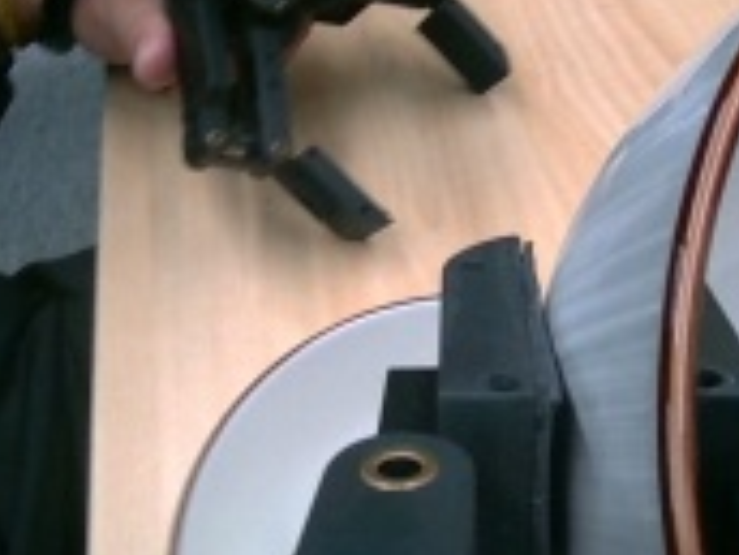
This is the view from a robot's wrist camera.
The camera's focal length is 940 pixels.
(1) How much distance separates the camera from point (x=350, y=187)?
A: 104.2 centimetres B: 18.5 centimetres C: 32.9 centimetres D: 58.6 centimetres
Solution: C: 32.9 centimetres
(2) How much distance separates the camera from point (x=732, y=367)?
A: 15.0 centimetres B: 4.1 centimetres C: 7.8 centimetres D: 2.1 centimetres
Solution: C: 7.8 centimetres
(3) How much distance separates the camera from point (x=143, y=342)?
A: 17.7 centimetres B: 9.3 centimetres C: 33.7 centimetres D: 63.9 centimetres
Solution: C: 33.7 centimetres
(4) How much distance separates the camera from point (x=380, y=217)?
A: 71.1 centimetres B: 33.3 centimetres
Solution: B: 33.3 centimetres
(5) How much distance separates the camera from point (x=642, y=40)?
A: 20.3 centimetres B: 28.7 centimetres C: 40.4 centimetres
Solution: C: 40.4 centimetres
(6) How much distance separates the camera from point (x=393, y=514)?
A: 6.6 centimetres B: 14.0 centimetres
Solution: A: 6.6 centimetres
